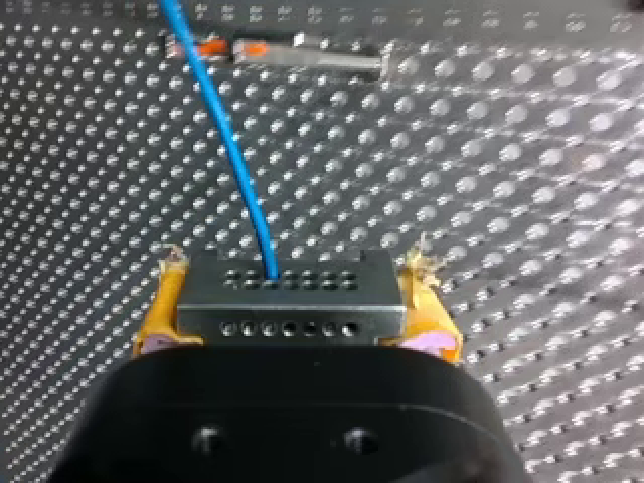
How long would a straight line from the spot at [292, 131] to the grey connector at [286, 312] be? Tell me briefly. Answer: Just about 0.282 meters.
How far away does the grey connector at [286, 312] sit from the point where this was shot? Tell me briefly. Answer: Roughly 0.107 meters.
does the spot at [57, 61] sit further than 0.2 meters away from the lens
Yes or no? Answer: Yes.
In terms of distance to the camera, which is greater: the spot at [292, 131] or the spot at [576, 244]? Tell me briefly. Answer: The spot at [292, 131], by depth.
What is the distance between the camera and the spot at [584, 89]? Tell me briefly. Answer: Estimated at 0.306 meters.
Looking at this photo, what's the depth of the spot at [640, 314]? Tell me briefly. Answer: The depth is 0.319 meters.
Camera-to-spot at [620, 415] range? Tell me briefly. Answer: 0.335 meters.
